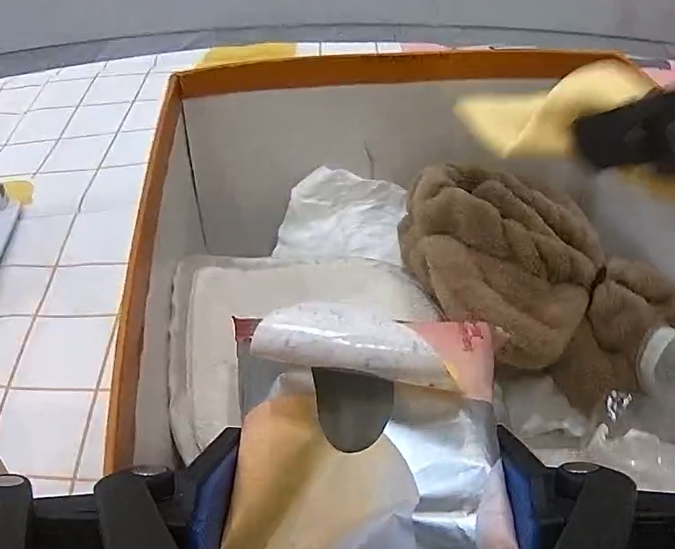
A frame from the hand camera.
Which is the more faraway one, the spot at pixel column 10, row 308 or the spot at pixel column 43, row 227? The spot at pixel column 43, row 227.
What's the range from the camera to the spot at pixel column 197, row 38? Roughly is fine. About 62 in.
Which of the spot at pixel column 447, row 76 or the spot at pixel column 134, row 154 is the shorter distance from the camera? The spot at pixel column 447, row 76.
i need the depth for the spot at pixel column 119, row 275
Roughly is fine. About 12 in.
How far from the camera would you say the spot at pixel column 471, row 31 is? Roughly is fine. About 62 in.
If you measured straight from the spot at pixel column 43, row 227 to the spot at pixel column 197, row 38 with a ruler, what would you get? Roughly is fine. About 54 in.
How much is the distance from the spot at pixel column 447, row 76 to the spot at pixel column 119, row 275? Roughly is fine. About 7 in.
